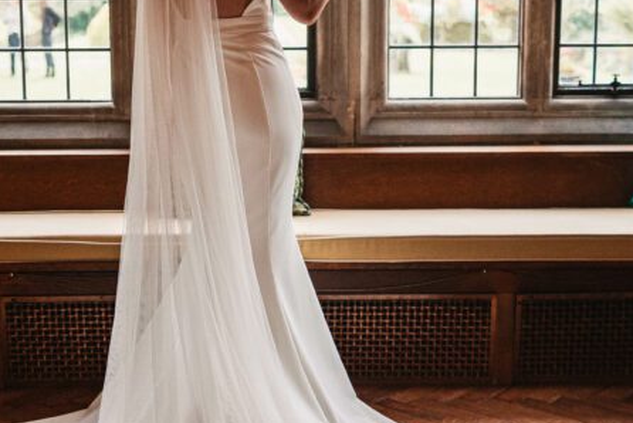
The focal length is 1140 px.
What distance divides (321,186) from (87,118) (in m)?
1.10

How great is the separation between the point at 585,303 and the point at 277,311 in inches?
62.0

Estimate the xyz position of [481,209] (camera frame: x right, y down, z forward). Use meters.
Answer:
(0.68, -0.01, 4.74)

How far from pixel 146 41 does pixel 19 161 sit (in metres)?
2.08

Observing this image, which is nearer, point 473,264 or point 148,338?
point 148,338

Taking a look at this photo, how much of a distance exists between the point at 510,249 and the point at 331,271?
651mm

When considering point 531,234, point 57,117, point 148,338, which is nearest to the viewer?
point 148,338

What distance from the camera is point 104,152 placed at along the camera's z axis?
4.71 meters

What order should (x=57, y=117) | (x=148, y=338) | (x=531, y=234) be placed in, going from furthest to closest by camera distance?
(x=57, y=117) → (x=531, y=234) → (x=148, y=338)

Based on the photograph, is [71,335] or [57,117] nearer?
[71,335]

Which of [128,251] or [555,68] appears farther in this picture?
[555,68]

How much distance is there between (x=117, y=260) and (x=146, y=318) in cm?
133

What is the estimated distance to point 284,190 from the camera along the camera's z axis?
3137 millimetres

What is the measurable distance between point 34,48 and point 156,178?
245 centimetres

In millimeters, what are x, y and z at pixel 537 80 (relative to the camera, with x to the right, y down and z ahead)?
(970, -578, 5047)

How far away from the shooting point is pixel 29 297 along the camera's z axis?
416 centimetres

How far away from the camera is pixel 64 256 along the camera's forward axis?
4.10 m

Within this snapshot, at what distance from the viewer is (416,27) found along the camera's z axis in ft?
16.6

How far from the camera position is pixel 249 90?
3024 millimetres

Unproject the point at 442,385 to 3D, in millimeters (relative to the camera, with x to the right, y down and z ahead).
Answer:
(465, 644, 4267)

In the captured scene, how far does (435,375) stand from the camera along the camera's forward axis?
4.27 m

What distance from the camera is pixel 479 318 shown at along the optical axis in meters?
4.23

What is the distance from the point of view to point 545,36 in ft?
16.5
